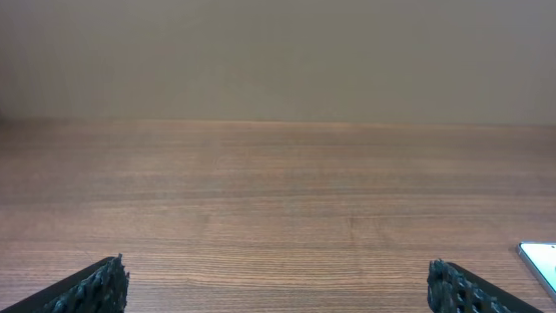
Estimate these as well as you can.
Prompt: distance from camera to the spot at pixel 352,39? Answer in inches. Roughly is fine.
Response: 22 in

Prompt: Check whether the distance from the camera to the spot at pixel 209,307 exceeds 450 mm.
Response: no

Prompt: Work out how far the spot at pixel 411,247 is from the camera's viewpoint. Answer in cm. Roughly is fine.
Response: 34 cm

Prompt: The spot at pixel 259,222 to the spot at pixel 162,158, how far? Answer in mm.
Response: 221 mm

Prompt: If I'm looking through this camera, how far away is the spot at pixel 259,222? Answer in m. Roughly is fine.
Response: 0.38 m

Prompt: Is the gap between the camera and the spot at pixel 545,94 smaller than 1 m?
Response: yes

